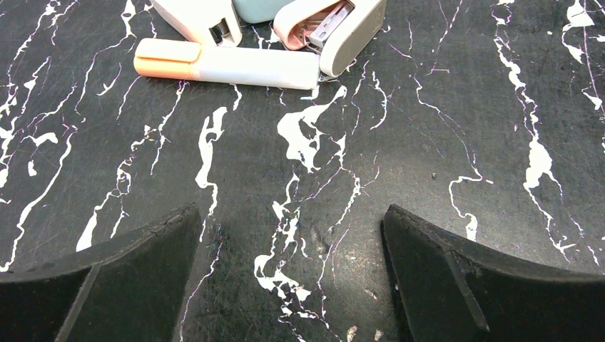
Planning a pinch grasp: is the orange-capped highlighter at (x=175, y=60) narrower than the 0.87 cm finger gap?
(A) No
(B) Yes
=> (A) No
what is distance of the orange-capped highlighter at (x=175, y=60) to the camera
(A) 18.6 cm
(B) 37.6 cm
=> (A) 18.6 cm
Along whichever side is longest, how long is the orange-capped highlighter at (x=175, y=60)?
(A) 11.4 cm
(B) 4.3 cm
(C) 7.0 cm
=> (A) 11.4 cm
